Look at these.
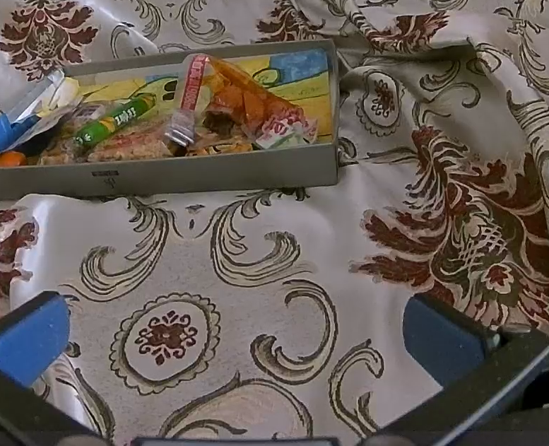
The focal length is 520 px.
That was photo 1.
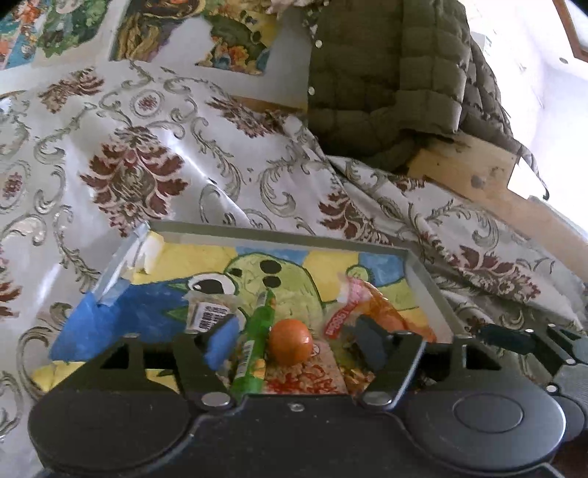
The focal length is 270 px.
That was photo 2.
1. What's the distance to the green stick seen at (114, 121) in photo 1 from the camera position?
0.46 m
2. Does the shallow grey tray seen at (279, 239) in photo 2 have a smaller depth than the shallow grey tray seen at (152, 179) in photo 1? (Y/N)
Y
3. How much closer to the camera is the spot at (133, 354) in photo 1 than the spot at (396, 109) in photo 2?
0.22 m
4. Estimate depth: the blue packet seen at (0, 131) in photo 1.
0.50 m
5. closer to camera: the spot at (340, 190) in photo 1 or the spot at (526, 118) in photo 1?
the spot at (526, 118) in photo 1
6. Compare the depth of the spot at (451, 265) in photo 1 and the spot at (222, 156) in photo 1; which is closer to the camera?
the spot at (451, 265) in photo 1
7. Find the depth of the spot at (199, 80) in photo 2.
0.51 m
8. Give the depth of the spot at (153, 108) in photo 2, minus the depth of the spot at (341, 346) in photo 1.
0.12 m
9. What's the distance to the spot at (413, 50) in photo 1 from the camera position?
0.45 m
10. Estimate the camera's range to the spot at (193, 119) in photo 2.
0.41 m
